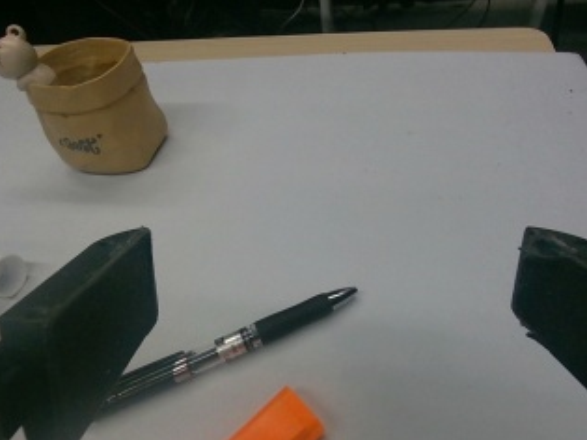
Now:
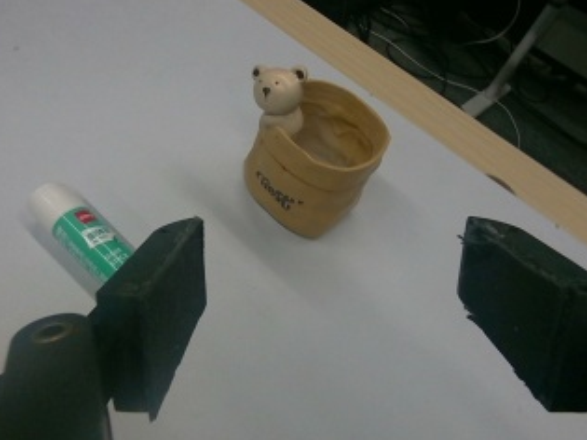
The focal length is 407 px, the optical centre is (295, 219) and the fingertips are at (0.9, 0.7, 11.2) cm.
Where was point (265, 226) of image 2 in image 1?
[100, 183]
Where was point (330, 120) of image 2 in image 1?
[93, 69]
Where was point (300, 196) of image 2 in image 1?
[94, 129]
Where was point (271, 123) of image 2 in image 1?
[25, 85]
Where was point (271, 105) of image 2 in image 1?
[8, 67]
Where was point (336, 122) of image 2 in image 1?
[98, 68]
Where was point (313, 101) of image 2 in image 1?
[73, 65]
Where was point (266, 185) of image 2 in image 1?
[71, 145]
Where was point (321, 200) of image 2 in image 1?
[111, 121]
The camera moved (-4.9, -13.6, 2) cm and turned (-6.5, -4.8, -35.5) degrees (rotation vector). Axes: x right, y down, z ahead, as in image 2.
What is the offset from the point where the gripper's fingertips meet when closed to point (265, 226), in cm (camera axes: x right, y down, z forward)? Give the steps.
In image 1: (100, 183)
Lens distortion: small
Corrected for the turn = (100, 183) rotated by (6.5, 4.8, 35.5) degrees = (203, 43)
Parallax in y = 43 − 226 = -183 px
Pixels from centre = 43 − 219 = -176 px
Depth = (focal length × move down − pixels from centre × move ahead) ÷ parallax = (407 × (-13.6) − (-176) × 2) ÷ (-183) = (-5535.2 − (-352)) ÷ (-183) = -5183.2 ÷ (-183) = 28.3 cm
Right of the camera = (x − centre x) × depth ÷ focal length = (265 − 295) × 28.3 ÷ 407 = -2.1 cm
Down from the camera = (y − centre y) × depth ÷ focal length = (226 − 219) × 28.3 ÷ 407 = 0.5 cm
Offset = (right, down, depth) − fingertips = (-2.1, 0.5, 28.3) − (0.9, 0.7, 11.2) = (-3.0, -0.2, 17.1) cm
Between the fingers? no
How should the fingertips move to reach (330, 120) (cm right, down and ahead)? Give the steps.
In image 1: (93, 69)
Lens distortion: small
Corrected for the turn = (93, 69) rotated by (6.5, 4.8, 35.5) degrees = (262, -63)
Parallax in y = -63 − 120 = -183 px
Pixels from centre = -63 − 219 = -282 px
Depth = (focal length × move down − pixels from centre × move ahead) ÷ parallax = (407 × (-13.6) − (-282) × 2) ÷ (-183) = (-5535.2 − (-564)) ÷ (-183) = -4971.2 ÷ (-183) = 27.2 cm
Right of the camera = (x − centre x) × depth ÷ focal length = (330 − 295) × 27.2 ÷ 407 = 2.3 cm
Down from the camera = (y − centre y) × depth ÷ focal length = (120 − 219) × 27.2 ÷ 407 = -6.6 cm
Offset = (right, down, depth) − fingertips = (2.3, -6.6, 27.2) − (0.9, 0.7, 11.2) = (1.4, -7.3, 16.0) cm
Between the fingers? no
